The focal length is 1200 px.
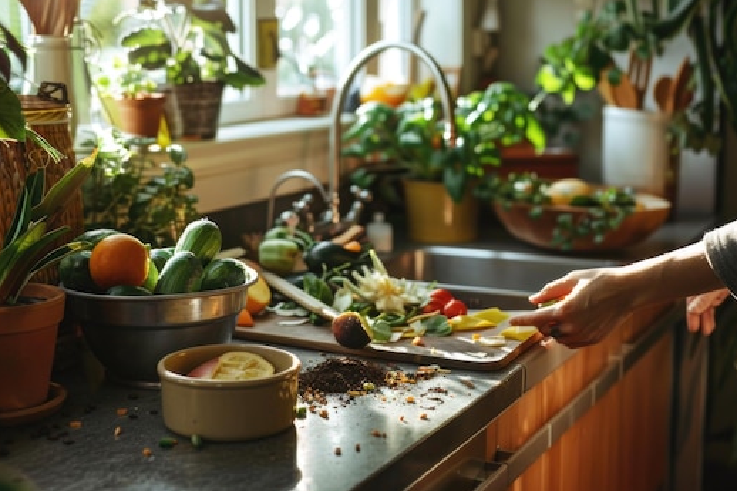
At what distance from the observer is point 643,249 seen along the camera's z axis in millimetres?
2578

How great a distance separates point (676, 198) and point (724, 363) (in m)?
0.46

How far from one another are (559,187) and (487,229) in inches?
11.6

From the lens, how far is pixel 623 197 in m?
2.56

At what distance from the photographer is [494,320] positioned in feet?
6.29

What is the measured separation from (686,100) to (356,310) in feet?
4.52

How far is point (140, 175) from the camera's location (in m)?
1.89

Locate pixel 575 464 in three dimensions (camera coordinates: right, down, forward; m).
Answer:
(0.35, 0.37, 2.04)

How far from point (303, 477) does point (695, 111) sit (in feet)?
6.41

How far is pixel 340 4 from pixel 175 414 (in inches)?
70.9

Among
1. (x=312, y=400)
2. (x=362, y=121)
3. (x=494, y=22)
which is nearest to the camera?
(x=312, y=400)

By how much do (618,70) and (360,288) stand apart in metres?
1.23

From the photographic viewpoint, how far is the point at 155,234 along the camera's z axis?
1882 mm

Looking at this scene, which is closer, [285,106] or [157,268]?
[157,268]

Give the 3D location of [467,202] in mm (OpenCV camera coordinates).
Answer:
(223, -96, 2712)

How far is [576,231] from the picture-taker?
2507mm

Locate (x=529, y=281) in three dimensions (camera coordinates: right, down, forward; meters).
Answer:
(0.34, 0.07, 2.54)

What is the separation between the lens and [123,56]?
2.25 m

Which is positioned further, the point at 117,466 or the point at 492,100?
the point at 492,100

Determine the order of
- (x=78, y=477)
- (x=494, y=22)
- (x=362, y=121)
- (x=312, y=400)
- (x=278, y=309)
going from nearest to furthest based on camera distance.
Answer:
(x=78, y=477), (x=312, y=400), (x=278, y=309), (x=362, y=121), (x=494, y=22)

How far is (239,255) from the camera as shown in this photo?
2.20 m

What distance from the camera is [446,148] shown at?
8.79 ft

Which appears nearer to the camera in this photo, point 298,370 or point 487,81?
point 298,370
